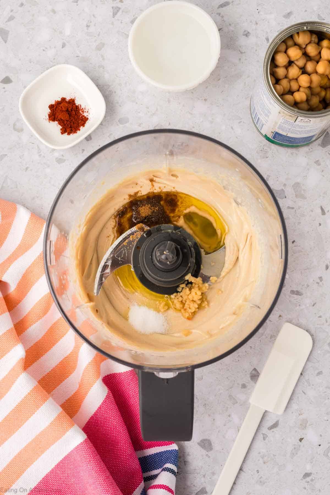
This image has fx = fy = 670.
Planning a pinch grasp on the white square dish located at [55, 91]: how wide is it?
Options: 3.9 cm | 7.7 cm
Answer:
7.7 cm
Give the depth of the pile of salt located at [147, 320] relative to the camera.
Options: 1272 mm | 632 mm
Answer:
632 mm
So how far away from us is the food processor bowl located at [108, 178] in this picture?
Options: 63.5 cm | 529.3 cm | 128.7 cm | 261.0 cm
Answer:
63.5 cm
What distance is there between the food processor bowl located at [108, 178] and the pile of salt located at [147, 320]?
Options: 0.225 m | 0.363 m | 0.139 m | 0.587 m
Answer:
0.139 m
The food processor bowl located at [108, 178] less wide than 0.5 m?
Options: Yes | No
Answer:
Yes
